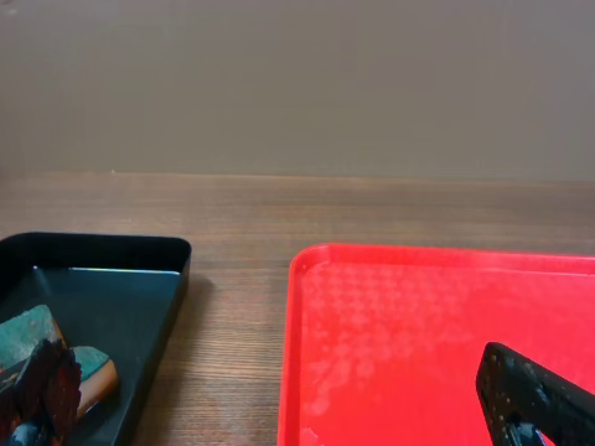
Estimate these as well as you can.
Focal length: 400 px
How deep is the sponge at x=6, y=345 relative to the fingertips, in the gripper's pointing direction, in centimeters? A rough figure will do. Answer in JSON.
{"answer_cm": 14}
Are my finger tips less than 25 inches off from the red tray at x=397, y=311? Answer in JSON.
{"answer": true}
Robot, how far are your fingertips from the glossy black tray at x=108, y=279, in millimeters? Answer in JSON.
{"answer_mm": 334}
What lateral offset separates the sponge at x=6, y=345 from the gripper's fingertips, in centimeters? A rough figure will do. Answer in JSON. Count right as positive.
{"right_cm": -19}
